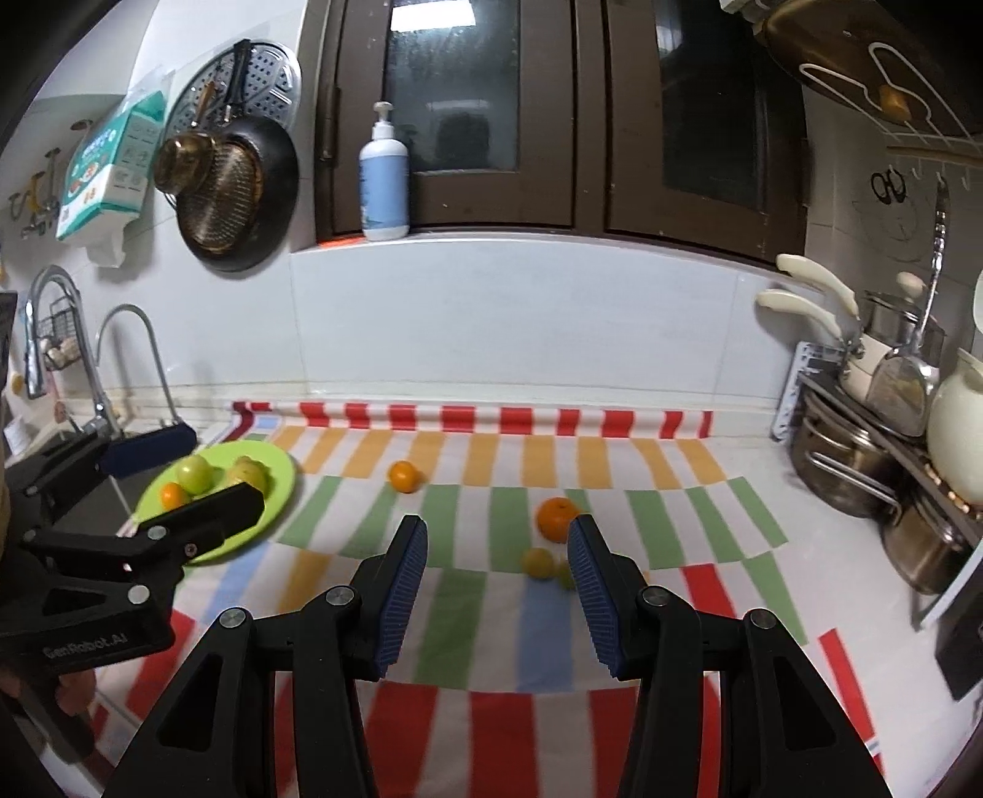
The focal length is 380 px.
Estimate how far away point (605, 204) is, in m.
0.427
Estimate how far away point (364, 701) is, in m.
0.188
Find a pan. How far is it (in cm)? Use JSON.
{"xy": [233, 220], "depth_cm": 33.7}
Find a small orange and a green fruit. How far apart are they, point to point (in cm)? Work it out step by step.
Small orange: at (554, 516), depth ≈ 31.8 cm
Green fruit: at (192, 472), depth ≈ 33.0 cm
Offset in the image plane ≈ 40.2 cm
Depth offset = 33.0 − 31.8 = 1.2 cm
Total distance = √(offset in the image plane² + depth offset²) = √(40.2² + 1.2²) = 40.2 cm
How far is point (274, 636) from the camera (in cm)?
6.4
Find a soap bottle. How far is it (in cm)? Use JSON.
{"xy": [384, 159], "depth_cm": 35.2}
